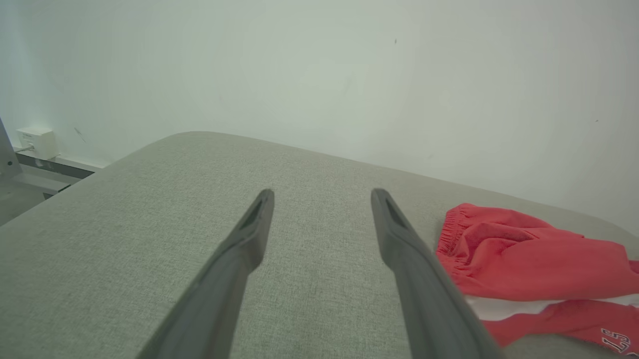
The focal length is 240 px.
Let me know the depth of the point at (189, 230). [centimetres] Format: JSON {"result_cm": 25.1}
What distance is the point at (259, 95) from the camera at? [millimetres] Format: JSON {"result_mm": 624}
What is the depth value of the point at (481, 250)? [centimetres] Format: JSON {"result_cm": 23.9}
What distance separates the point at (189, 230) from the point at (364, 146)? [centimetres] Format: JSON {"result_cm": 51.9}
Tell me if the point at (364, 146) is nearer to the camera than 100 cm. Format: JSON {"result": true}
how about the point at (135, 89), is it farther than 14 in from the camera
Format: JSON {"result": true}
